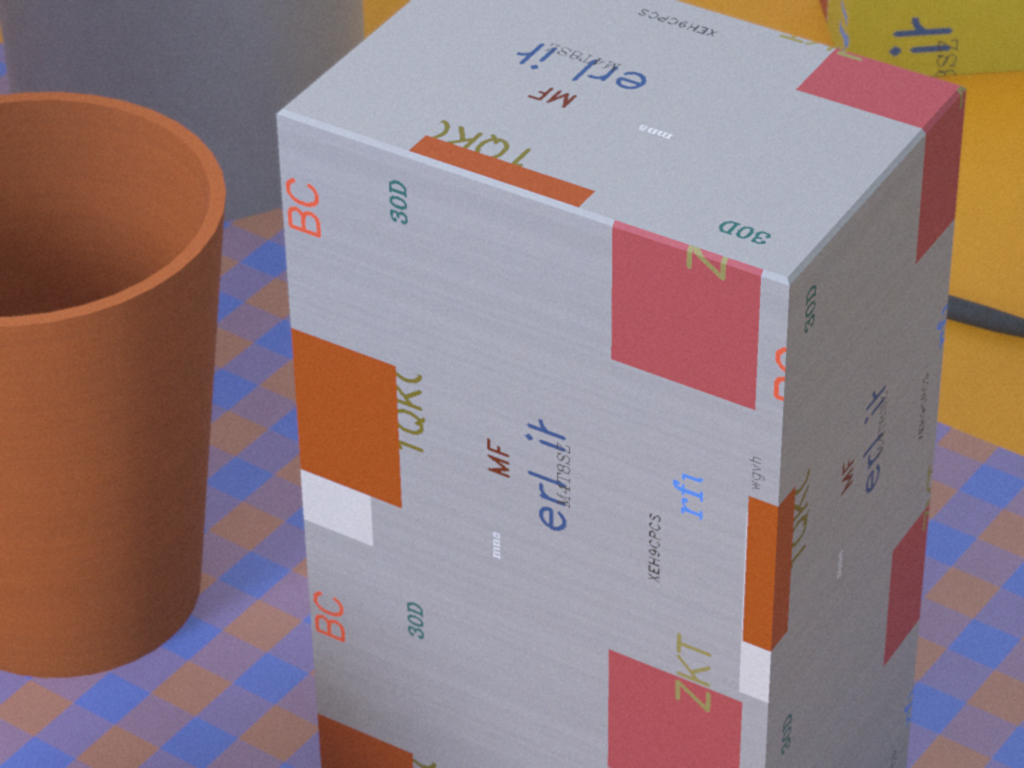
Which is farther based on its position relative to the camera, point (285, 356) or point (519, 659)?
point (285, 356)

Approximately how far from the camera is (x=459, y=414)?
554 mm

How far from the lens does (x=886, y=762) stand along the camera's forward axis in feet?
2.053

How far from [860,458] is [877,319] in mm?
28

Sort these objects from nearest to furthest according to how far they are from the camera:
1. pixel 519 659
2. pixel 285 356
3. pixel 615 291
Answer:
1. pixel 615 291
2. pixel 519 659
3. pixel 285 356

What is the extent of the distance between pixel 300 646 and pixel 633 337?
17.3 cm

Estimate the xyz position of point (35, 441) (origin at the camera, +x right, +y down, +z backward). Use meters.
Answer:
(-0.091, 0.011, -0.614)

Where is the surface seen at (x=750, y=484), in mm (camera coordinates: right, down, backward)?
(39, 16, -526)

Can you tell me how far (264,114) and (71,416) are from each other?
182mm

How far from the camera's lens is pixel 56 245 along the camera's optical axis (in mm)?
670

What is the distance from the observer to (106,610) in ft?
2.140

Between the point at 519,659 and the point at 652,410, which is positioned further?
the point at 519,659

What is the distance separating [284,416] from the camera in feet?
2.396

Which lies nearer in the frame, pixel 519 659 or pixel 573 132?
pixel 573 132

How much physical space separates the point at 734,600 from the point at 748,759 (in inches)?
1.40

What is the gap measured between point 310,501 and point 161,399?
0.050 m

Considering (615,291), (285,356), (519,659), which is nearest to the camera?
(615,291)

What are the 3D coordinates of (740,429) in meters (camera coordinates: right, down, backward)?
(0.037, 0.007, -0.520)

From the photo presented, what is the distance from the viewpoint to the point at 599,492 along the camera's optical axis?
1.791 ft

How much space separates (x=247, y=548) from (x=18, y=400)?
101mm

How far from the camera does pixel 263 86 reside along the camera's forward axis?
30.41 inches

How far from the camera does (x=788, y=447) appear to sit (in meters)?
0.520

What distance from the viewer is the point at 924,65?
836mm
